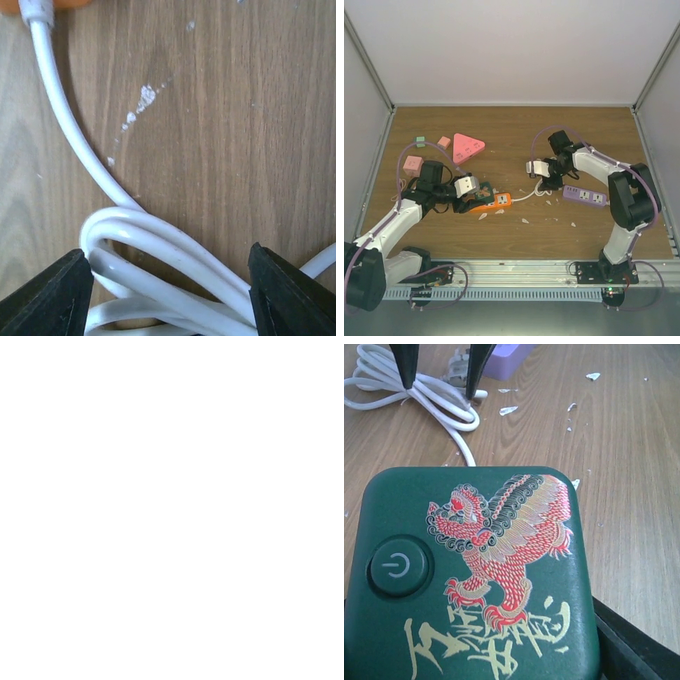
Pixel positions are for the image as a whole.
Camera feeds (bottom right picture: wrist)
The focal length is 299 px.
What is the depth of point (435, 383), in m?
0.315
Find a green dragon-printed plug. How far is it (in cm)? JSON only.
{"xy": [469, 574], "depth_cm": 6.6}
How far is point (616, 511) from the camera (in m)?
0.251
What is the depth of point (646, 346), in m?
0.385
